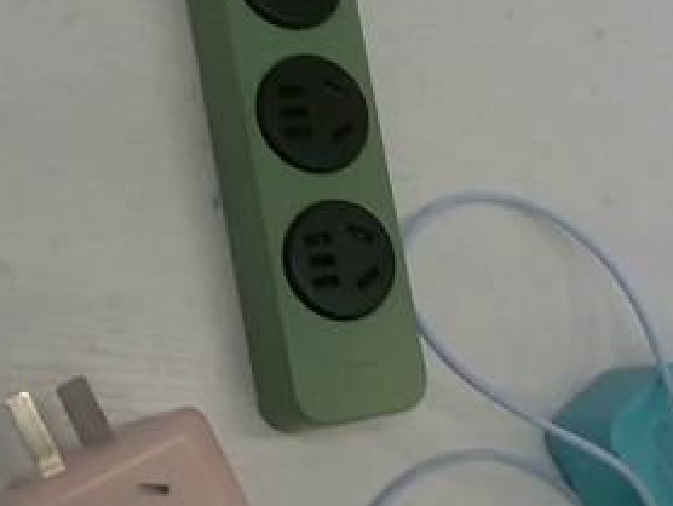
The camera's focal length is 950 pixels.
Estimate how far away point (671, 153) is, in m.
0.379
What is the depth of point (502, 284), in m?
0.339
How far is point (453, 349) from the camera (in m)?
0.328
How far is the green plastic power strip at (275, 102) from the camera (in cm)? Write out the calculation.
Physical size ≈ 5.0 cm
Opposite edges: (209, 114), (368, 86)
Size in pixels = √((368 - 209)² + (114 - 86)²) = 161 px
Distance = focal length · physical size / size in pixels = 950 · 5.0 / 161 = 29.5 cm
